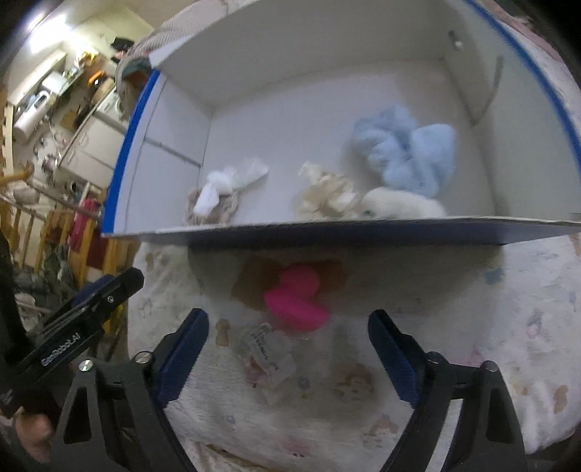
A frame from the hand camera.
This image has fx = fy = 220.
Query: Does the surface at (212, 293) appear closer to the camera than the surface at (147, 253) in this picture?
A. Yes
B. No
Result: A. Yes
Query: Where along the depth axis is the surface at (143, 311), counting from the camera?
A. 10 in
B. 5 in
Result: A. 10 in
Query: which one is more distant the surface at (281, 80) or the surface at (300, 288)
A. the surface at (281, 80)
B. the surface at (300, 288)
Result: A. the surface at (281, 80)
Query: Give me the range from the camera to the surface at (280, 184).
A. 8 in
B. 4 in
Result: A. 8 in
Query: Estimate, in the real 3D scene, the distance from the surface at (212, 293) to the surface at (281, 80).
A. 17 in
B. 7 in
C. 11 in
Result: C. 11 in
Query: depth of the surface at (373, 273)
A. 6 in
B. 3 in
Result: A. 6 in
Query: Any idea how far the surface at (280, 184) is from the surface at (147, 253)?
A. 9 in
B. 34 in
C. 18 in
Result: A. 9 in
